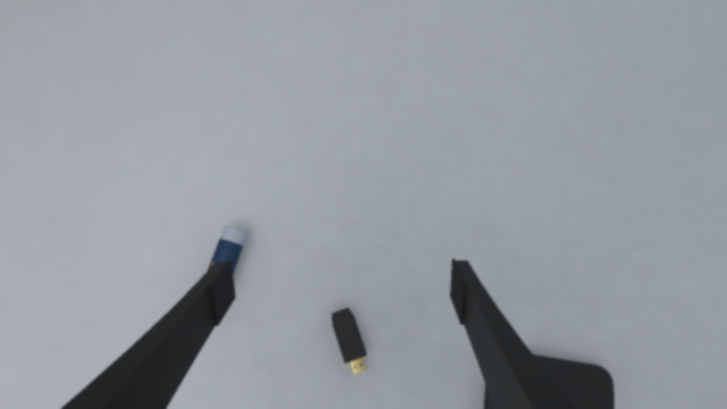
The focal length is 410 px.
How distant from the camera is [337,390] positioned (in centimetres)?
22.8

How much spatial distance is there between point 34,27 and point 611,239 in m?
0.41

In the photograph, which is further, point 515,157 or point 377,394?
point 515,157

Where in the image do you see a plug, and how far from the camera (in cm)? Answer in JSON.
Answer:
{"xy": [349, 340], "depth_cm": 22.8}

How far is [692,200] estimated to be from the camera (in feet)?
0.89

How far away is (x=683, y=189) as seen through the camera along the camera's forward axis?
274 millimetres

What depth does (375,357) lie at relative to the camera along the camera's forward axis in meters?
0.23

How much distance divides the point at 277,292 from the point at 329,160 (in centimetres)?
8.8

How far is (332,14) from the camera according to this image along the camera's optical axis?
0.30 meters

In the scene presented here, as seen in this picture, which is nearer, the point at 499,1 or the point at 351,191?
the point at 351,191

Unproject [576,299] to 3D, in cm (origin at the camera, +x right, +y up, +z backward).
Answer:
(12.9, -5.8, -24.9)

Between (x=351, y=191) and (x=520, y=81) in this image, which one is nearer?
(x=351, y=191)

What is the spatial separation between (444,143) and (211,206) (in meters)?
0.15

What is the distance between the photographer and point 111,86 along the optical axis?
270mm

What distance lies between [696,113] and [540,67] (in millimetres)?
115

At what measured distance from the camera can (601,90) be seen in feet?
0.96

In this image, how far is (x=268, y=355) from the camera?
9.07 inches

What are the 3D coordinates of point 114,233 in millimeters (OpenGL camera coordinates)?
(-148, -17, -244)
